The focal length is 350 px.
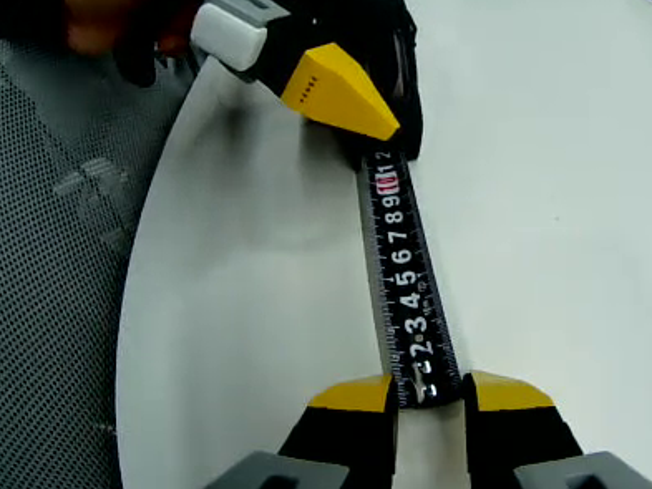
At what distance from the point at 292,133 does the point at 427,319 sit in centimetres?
14.4

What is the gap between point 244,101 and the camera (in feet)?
0.813

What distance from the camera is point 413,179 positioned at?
17.2 cm

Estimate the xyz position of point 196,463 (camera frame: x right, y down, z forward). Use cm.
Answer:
(-6.6, 9.9, 13.2)

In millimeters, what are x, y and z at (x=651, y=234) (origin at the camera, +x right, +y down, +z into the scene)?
(157, -1, 118)

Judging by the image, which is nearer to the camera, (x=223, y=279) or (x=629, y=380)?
(x=629, y=380)

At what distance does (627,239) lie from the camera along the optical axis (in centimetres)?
12.2

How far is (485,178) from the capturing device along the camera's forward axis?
0.528ft

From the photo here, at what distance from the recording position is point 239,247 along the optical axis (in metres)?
0.180

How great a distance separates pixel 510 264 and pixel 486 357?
0.043 m

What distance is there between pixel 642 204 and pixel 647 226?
0.014m

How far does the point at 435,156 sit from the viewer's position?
0.176 m

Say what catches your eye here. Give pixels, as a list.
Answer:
- grey mesh chair seat (10, 234)

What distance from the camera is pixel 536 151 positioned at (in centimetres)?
16.0

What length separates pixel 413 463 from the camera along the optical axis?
0.365 ft

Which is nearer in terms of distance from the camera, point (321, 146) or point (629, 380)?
point (629, 380)

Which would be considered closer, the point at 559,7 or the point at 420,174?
the point at 420,174

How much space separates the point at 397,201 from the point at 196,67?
0.278 metres
